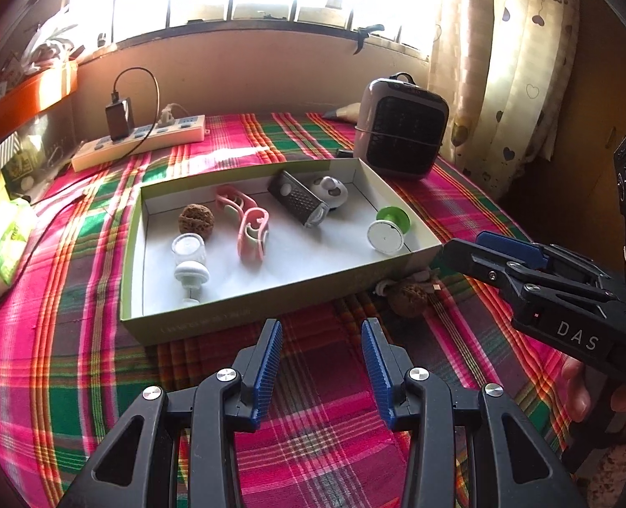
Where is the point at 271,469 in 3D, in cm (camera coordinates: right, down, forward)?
(-2.4, 11.8, 10.3)

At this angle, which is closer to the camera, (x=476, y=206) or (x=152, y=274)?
(x=152, y=274)

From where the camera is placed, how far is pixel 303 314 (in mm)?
176

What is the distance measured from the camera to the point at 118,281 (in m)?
0.168

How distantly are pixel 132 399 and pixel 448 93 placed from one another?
70.6 centimetres

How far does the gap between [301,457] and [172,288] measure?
0.146 metres

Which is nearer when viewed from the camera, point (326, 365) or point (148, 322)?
point (148, 322)

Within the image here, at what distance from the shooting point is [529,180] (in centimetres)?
69.5

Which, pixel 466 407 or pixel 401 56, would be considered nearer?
pixel 466 407

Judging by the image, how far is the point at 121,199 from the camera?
0.238 metres

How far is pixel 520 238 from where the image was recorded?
0.976 feet

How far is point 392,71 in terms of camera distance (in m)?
0.524

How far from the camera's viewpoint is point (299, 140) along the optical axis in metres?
0.389

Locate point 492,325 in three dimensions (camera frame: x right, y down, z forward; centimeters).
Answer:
(16.4, 6.4, 18.7)

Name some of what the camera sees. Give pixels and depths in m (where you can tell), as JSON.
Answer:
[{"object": "brown walnut-like ball", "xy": [196, 221], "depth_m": 0.192}, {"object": "green-and-white spool", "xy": [388, 229], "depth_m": 0.207}, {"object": "clear round jar", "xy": [188, 248]}, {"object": "shallow open box", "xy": [254, 310], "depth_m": 0.153}]

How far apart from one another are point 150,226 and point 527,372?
37.7 cm

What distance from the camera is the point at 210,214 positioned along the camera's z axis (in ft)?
0.656

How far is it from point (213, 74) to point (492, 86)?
0.791 meters
